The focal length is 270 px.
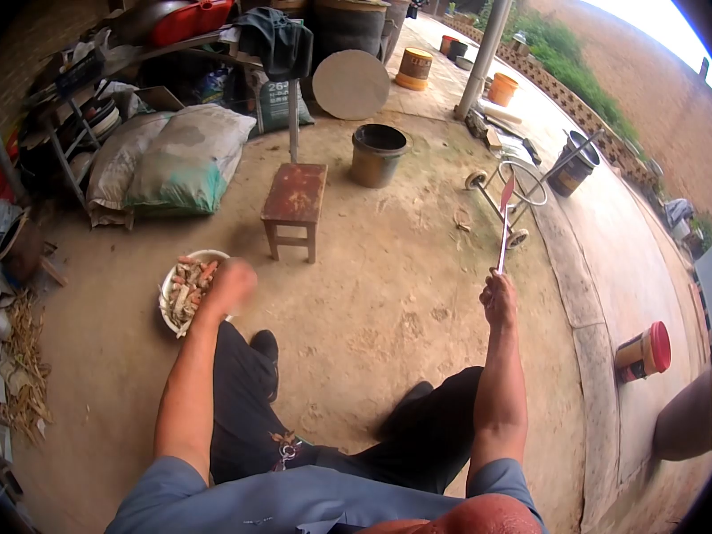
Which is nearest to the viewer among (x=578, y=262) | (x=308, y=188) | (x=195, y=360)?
(x=195, y=360)

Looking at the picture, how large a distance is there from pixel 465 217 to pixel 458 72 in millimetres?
2588

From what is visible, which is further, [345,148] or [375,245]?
[345,148]

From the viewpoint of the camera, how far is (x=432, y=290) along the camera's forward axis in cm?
113.0

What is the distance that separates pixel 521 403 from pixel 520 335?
35.30 inches

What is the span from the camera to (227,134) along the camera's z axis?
3.676 ft

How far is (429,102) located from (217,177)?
1.821m

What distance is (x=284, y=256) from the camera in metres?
1.104

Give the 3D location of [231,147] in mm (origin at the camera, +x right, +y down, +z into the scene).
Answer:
(-604, -588, 1151)

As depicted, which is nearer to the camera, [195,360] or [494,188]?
[195,360]

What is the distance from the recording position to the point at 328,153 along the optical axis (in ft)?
4.943

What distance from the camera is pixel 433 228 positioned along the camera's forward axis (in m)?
1.296

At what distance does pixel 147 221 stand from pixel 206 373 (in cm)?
118.2

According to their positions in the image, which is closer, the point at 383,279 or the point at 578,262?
the point at 383,279

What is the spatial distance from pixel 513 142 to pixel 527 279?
1287 mm

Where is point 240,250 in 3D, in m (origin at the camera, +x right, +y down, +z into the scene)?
(-0.496, -0.071, 1.098)

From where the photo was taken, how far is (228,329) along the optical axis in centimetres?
48.3

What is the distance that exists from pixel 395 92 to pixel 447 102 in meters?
0.472

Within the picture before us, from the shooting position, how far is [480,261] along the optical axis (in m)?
1.269

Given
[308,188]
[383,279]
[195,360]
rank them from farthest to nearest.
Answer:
[383,279], [308,188], [195,360]

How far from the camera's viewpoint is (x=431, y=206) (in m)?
1.368

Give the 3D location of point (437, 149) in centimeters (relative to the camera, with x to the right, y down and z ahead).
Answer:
(54.8, -78.4, 165.9)

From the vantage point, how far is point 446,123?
1.833 metres
